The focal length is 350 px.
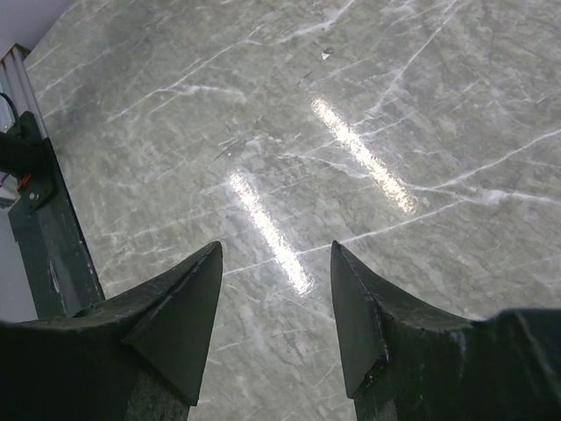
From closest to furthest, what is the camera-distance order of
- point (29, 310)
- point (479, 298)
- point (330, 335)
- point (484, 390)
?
1. point (484, 390)
2. point (479, 298)
3. point (330, 335)
4. point (29, 310)

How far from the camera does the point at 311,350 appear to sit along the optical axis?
332 millimetres

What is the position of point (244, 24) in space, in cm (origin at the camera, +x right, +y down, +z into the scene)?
(-5.6, -24.2, 45.2)

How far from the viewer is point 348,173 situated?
353 millimetres

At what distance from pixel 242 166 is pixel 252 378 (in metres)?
0.23

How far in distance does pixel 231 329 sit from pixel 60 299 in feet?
0.94

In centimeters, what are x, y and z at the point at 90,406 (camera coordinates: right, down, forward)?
(-3.3, 3.3, 5.8)

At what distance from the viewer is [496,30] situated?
1.054ft

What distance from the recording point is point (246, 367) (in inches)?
14.03

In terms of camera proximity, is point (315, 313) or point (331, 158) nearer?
point (315, 313)

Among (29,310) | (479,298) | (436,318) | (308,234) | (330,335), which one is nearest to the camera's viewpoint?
(436,318)

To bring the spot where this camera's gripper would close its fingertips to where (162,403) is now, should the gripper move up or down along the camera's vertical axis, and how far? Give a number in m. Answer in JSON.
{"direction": "down", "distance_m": 0.028}

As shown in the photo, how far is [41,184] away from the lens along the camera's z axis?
550 mm

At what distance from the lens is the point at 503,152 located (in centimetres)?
29.9

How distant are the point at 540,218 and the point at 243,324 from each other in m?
0.29

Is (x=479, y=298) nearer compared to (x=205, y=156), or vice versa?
(x=479, y=298)

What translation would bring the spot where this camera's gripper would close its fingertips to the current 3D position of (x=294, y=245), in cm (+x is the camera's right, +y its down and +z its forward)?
(1.2, 2.0, 21.3)

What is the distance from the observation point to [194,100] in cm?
46.2

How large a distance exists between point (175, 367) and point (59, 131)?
630 mm

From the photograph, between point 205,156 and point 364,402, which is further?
point 205,156

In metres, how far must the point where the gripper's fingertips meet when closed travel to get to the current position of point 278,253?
0.22

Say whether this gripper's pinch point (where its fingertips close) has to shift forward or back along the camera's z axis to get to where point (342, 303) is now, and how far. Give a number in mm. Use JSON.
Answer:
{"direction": "back", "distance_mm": 33}

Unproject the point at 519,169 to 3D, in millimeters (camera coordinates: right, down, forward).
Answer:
(198, -33, 291)

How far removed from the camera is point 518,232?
0.927ft

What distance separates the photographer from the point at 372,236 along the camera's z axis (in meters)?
0.33

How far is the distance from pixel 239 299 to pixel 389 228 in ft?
0.57

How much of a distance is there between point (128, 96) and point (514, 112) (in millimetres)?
500
